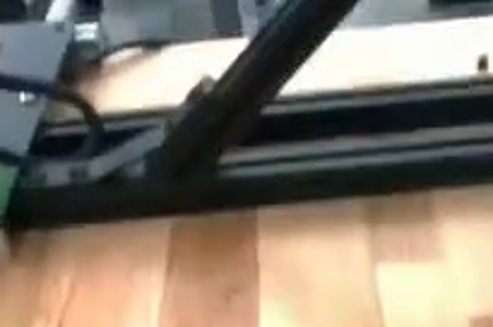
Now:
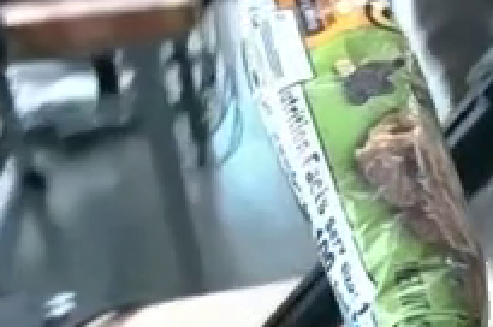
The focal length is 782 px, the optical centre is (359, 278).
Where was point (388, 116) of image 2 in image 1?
moved
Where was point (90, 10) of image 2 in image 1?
out of view
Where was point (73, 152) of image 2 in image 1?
out of view
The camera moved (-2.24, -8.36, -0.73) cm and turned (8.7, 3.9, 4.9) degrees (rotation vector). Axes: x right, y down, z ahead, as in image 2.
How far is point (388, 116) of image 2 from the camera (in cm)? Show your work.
In image 1: it moved, so can't triangulate
Depth by eye ≈ 11.1 cm
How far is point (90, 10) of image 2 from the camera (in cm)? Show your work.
In image 1: out of view, so can't triangulate
Depth by eye ≈ 114.5 cm
